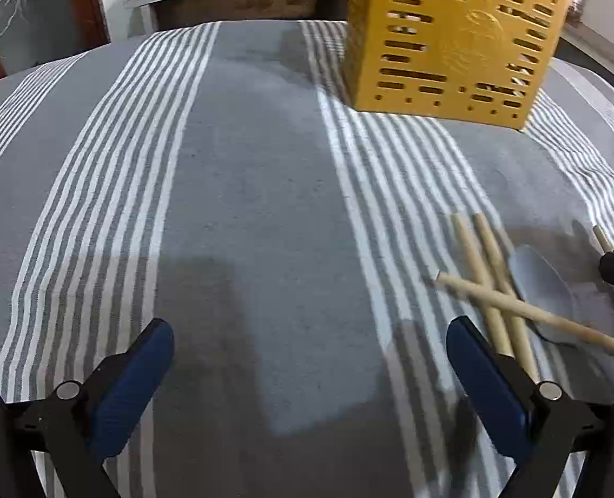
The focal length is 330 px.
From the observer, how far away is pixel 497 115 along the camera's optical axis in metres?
0.215

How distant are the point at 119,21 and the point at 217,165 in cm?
131.4

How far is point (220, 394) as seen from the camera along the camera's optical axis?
0.365ft

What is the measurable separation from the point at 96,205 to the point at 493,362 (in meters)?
0.194

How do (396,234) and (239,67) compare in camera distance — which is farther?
(239,67)

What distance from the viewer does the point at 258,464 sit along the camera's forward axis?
98mm

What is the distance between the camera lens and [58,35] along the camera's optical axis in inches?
33.27

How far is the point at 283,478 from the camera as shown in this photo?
95 mm

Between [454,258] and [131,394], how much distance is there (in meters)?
0.143

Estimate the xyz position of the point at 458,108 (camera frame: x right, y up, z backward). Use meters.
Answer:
(0.113, 0.103, -0.214)

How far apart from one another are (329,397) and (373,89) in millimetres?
190

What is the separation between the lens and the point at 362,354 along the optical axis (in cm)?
12.3

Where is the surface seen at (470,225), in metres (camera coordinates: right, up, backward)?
(0.086, 0.011, -0.160)

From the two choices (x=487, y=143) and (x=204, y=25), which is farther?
(x=204, y=25)

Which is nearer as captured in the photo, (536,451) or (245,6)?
(536,451)

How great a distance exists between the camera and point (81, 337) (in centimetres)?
11.6

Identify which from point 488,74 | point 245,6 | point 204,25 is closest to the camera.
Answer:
point 488,74

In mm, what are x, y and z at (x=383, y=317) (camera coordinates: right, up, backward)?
(31, -28, -132)

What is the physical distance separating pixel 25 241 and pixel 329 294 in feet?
0.558

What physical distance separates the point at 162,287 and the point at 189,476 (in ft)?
0.259

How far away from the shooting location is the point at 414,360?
0.122 m

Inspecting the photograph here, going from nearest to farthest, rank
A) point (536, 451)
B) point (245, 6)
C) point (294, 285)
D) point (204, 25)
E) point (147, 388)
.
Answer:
1. point (536, 451)
2. point (147, 388)
3. point (294, 285)
4. point (204, 25)
5. point (245, 6)

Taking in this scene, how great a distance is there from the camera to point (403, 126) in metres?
0.207
